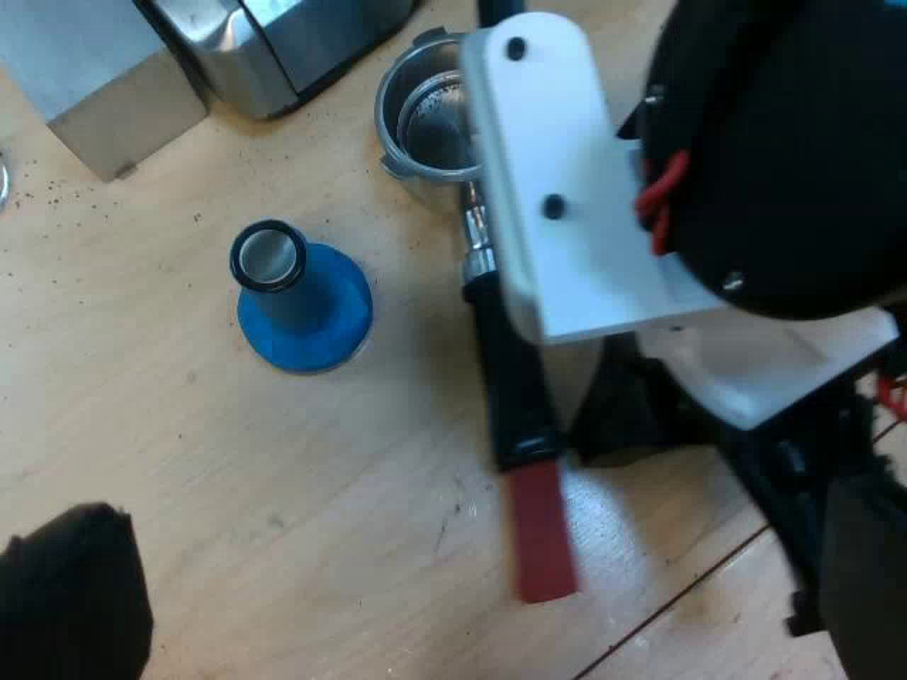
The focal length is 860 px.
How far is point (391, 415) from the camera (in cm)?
33.0
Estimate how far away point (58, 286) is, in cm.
34.1
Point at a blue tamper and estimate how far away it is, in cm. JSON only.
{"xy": [303, 310], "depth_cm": 29.4}
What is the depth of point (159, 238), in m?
0.345
